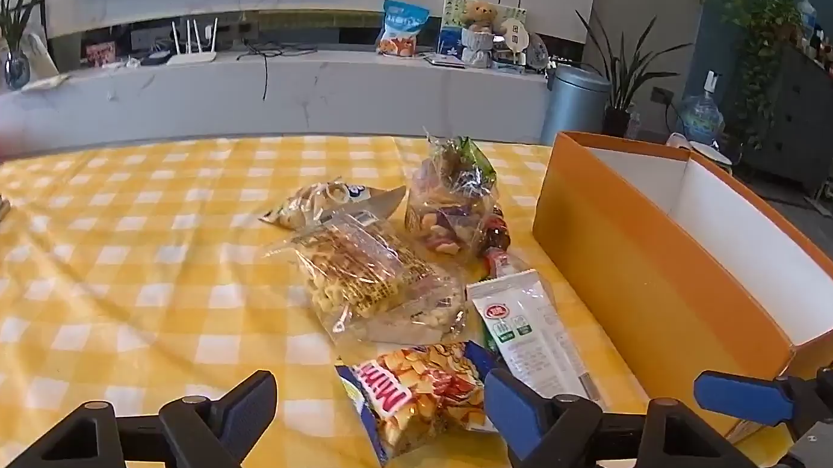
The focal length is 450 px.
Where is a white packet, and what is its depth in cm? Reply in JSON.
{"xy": [522, 321], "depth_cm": 27.2}
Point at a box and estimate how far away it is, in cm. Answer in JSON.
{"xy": [693, 275], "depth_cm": 23.8}
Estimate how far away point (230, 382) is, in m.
0.27
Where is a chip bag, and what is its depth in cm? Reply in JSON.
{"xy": [408, 394], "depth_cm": 22.0}
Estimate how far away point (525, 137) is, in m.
1.79
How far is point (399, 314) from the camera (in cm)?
29.1
